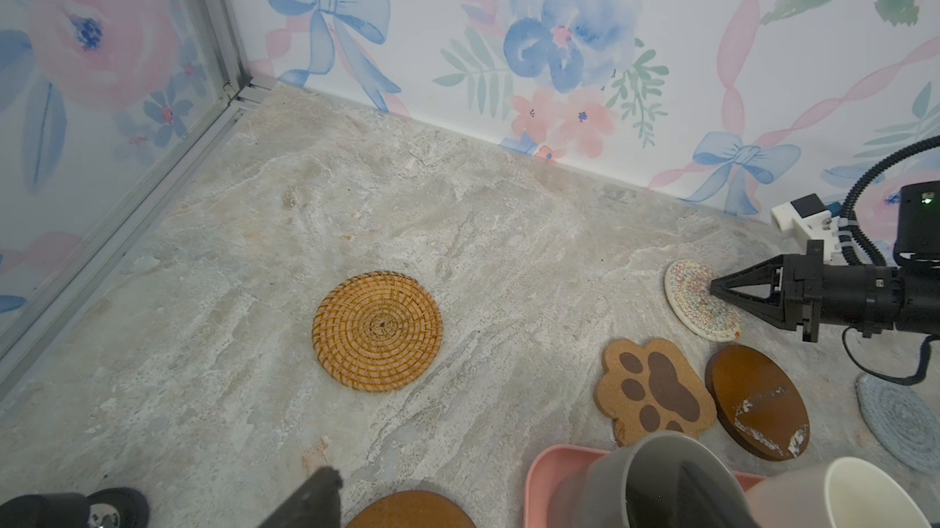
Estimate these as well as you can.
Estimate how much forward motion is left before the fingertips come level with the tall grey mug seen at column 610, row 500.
The tall grey mug seen at column 610, row 500: 64 mm.
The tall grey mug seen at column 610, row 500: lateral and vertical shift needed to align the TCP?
Needs 58 mm right and 106 mm down to point at the tall grey mug seen at column 610, row 500.
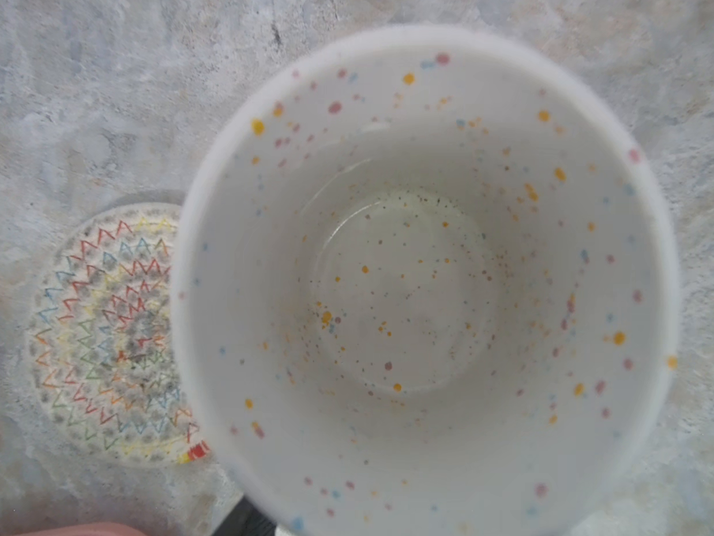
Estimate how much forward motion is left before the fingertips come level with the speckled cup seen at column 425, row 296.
The speckled cup seen at column 425, row 296: 74 mm.
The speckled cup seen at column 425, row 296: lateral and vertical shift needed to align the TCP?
Needs 14 mm right and 14 mm up to point at the speckled cup seen at column 425, row 296.
